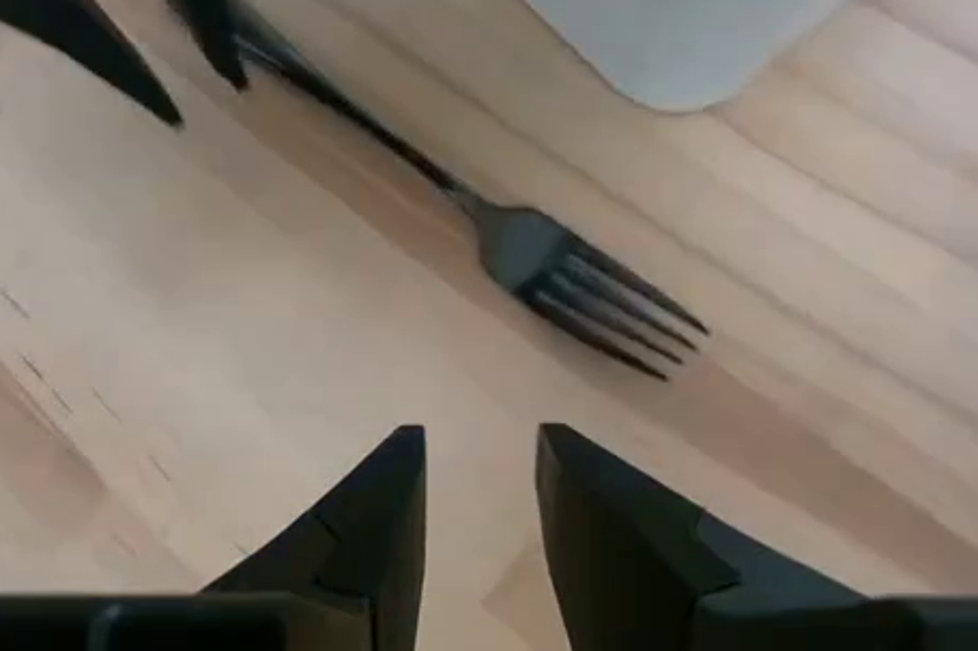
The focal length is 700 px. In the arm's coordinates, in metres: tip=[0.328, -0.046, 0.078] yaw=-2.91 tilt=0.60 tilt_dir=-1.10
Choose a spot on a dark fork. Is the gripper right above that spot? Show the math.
Dark fork: at (568, 273)
Spot straight below the gripper: (509, 467)
Offset right in the image ~ 0.018 m
Offset up in the image ~ 0.054 m
Image right, in the arm's axes = (cos(yaw), sin(yaw)) = (cos(-2.91), sin(-2.91)) = (-0.973, -0.230)
Image up, in the arm's axes = (-sin(yaw), cos(yaw)) = (0.230, -0.973)
Move = offset right * image right + offset up * image up = 0.018 * (-0.973, -0.230) + 0.054 * (0.230, -0.973) = (-0.005, -0.057) m
Target = tip + move = (0.328, -0.046) + (-0.005, -0.057) = (0.323, -0.103) m
Length of the move = sqrt((-0.005)**2 + (-0.057)**2) = 0.057 m
Lined up (within 0.02 m)? 0.057 >= 0.02, so no
